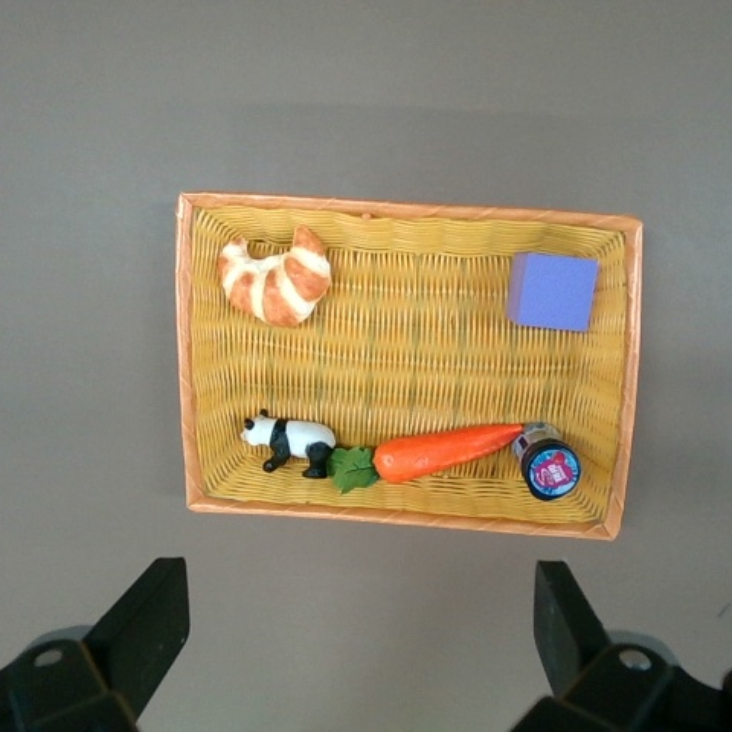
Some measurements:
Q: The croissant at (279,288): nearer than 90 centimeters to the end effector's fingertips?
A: Yes
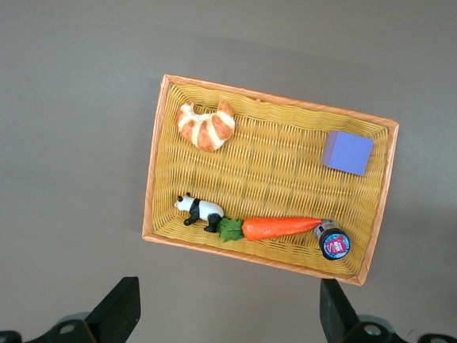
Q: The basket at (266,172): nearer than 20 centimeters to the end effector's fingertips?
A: No
